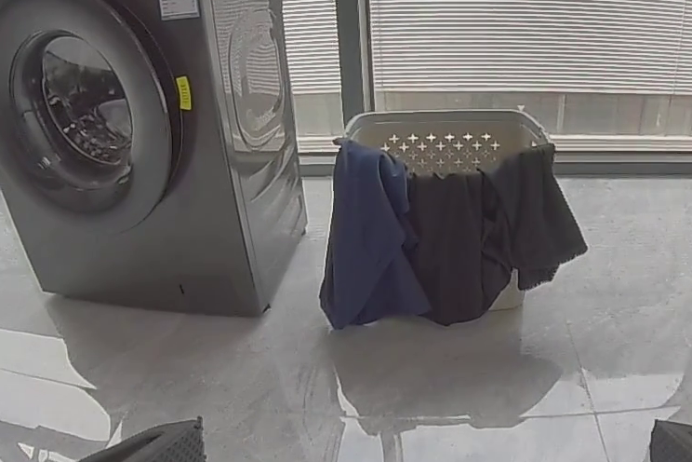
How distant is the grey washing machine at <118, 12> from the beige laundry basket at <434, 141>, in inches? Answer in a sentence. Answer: The actual distance between the beige laundry basket at <434, 141> and the grey washing machine at <118, 12> is close to 26.1 in.
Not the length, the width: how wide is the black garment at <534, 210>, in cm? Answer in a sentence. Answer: The black garment at <534, 210> has a width of 12.0 cm.
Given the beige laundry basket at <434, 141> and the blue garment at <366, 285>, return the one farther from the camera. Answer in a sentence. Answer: Seen from the camera, of the beige laundry basket at <434, 141> and the blue garment at <366, 285> the further one is the beige laundry basket.
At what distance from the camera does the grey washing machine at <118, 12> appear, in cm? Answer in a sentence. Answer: Measured from the camera, the grey washing machine at <118, 12> is 64.6 cm away.
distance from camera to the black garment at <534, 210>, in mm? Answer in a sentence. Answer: The range from the camera to the black garment at <534, 210> is 805 mm.
